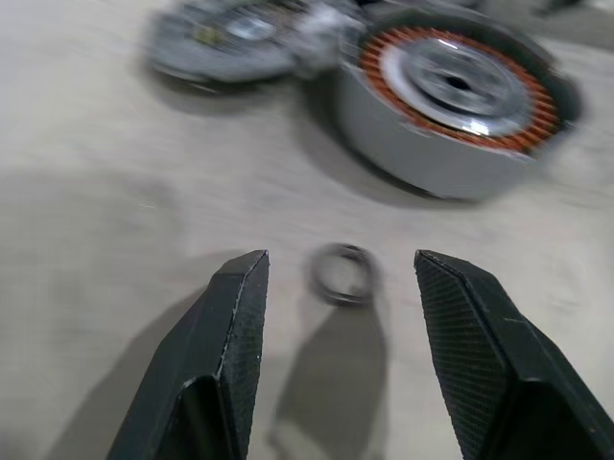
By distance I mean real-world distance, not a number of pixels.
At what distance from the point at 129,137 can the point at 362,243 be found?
0.09m

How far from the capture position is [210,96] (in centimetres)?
15.4

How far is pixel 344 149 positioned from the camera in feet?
0.49

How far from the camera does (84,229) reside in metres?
0.11

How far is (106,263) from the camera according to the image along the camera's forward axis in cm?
10.9

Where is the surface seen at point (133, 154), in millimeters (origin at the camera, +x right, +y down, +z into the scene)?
(-61, -27, 132)

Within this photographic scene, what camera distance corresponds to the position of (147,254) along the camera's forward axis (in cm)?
11.2

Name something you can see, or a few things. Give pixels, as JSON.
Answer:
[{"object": "small dark ring", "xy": [342, 273]}]

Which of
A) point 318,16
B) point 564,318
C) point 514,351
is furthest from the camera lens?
point 318,16

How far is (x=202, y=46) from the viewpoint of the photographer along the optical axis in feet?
0.51

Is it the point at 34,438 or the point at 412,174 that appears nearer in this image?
the point at 34,438

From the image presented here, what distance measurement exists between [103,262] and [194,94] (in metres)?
0.08

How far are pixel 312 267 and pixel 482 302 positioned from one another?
0.06 metres

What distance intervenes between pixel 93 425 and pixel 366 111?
0.398 feet

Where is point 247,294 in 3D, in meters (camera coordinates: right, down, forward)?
(-0.014, 0.015, 0.087)

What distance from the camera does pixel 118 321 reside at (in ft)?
0.33

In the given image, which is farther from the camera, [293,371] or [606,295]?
[606,295]

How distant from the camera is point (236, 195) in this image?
0.13 meters
